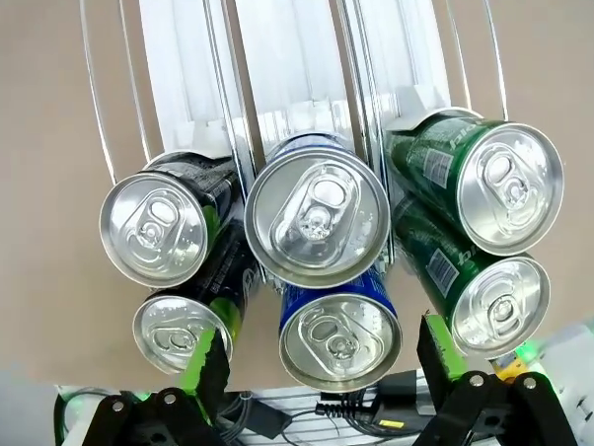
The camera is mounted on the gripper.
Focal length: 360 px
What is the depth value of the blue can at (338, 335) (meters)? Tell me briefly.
About 0.137 m from the camera.
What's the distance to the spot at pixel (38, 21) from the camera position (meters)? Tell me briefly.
Somewhere near 0.221 m.
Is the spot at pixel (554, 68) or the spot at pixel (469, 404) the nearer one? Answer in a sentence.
Pretty sure it's the spot at pixel (469, 404).
